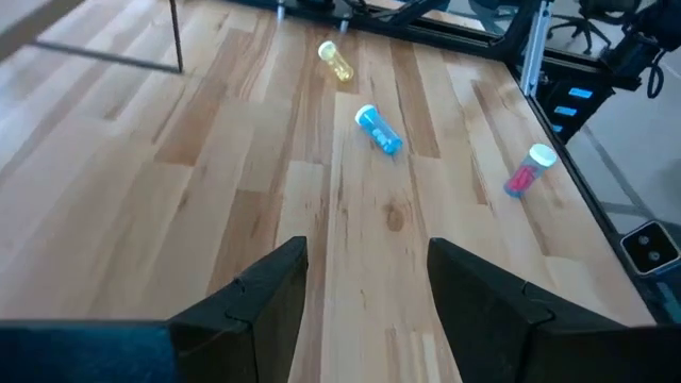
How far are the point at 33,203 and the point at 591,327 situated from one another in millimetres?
359

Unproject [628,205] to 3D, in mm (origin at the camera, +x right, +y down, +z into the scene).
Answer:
(1624, 64, 1938)

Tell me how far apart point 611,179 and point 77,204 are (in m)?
2.585

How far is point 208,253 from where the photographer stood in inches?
10.89

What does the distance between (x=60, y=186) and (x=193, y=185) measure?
104mm

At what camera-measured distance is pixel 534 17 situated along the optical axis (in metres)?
0.577

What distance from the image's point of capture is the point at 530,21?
0.588 meters

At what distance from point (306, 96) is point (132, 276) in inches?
11.30

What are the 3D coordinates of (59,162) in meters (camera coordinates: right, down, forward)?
(-0.251, -0.029, 0.301)

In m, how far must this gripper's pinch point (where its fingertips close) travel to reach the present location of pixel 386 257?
0.205

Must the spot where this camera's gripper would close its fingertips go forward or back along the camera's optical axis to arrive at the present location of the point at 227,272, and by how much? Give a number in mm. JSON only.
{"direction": "forward", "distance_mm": 160}

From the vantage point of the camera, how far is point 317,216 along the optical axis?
12.71 inches

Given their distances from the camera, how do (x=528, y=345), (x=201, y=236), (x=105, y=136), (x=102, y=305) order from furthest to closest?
(x=105, y=136) → (x=201, y=236) → (x=102, y=305) → (x=528, y=345)

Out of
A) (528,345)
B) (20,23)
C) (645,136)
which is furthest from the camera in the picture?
(645,136)

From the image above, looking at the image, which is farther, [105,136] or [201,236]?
[105,136]

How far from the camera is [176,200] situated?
302 millimetres

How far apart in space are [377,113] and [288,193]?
0.503ft

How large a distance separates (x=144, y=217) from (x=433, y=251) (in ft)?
0.869

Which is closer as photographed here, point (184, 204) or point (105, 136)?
point (184, 204)

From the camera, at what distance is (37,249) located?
0.250m

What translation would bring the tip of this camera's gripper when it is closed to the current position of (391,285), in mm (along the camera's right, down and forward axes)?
(31, 58, 183)

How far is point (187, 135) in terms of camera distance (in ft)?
1.160

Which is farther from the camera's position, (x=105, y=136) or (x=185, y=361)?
(x=105, y=136)

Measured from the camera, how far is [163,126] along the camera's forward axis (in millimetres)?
355

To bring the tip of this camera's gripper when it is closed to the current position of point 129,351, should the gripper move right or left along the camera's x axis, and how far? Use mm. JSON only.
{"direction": "left", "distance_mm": 32}

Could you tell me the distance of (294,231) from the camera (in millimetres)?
307

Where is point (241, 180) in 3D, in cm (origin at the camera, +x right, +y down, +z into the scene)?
(-9.8, -1.4, 33.1)
